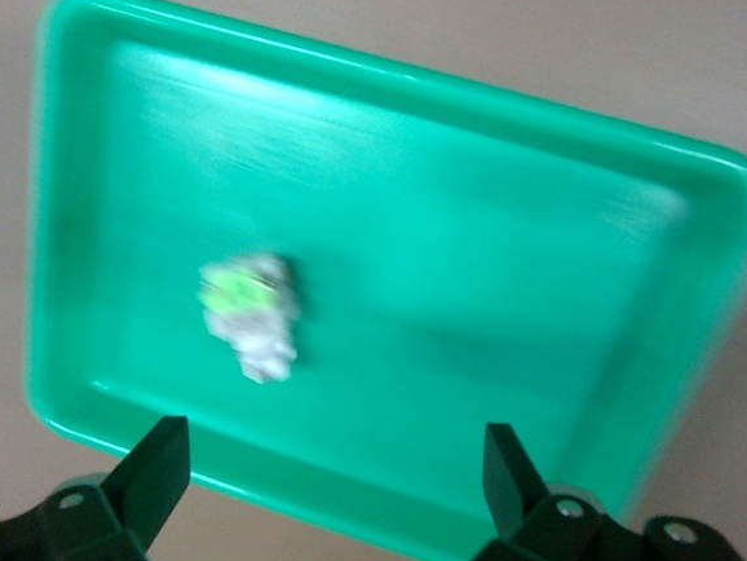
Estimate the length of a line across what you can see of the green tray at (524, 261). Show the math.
Actual size ≈ 33.6 cm
Opposite edges: (34, 212), (694, 385)
Size in pixels = √((694 − 34)² + (385 − 212)²) = 682 px
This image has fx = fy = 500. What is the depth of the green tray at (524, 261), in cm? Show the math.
Distance = focal length × actual size ÷ size in pixels = 500 × 33.6 ÷ 682 = 24.6 cm
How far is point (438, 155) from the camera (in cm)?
24.0
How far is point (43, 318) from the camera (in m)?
0.28
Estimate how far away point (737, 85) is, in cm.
21.5
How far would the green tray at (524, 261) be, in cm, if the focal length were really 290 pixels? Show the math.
Distance = focal length × actual size ÷ size in pixels = 290 × 33.6 ÷ 682 = 14.3 cm
